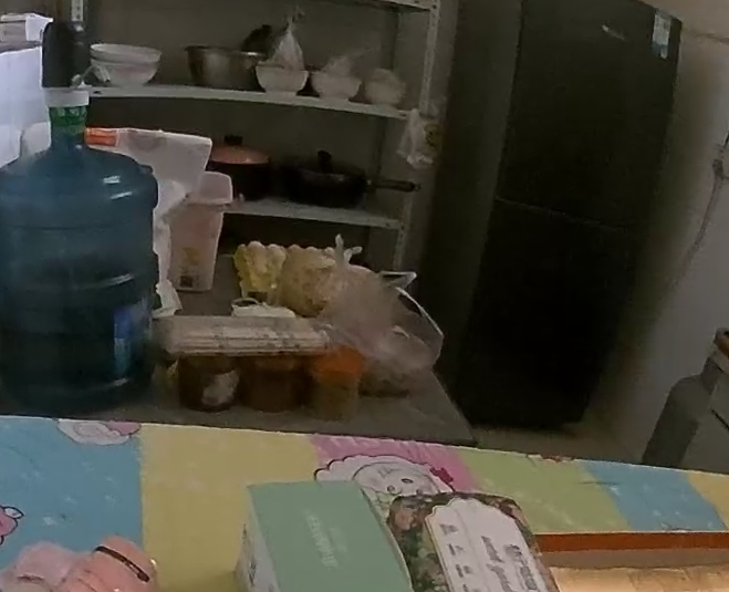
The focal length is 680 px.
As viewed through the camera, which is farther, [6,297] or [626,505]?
[6,297]

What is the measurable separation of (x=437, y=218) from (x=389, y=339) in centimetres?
118.4

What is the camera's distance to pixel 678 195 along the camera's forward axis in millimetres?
2130

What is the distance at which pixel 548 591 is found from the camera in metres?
0.327

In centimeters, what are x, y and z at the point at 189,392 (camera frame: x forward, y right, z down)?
(103.4, -27.4, 15.0)

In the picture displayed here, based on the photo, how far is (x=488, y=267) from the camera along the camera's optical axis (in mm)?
2027

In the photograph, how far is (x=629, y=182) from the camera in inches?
79.27

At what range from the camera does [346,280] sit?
1274mm

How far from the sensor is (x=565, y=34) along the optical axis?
1799mm

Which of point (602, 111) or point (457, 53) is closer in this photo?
point (602, 111)

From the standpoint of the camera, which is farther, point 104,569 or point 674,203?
point 674,203

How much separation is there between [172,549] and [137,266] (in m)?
0.677

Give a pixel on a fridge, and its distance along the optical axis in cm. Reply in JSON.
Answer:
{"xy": [545, 186], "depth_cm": 197.1}

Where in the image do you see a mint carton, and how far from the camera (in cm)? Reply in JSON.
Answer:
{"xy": [318, 580], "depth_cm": 28.8}

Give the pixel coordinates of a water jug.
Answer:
[64,273]

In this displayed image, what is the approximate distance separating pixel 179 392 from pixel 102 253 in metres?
0.262

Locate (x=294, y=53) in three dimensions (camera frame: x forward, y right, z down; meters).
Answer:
(1.869, -0.152, -0.699)

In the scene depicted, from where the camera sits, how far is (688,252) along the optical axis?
6.853ft

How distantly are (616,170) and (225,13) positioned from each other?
1258 millimetres

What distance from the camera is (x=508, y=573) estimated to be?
0.331 metres
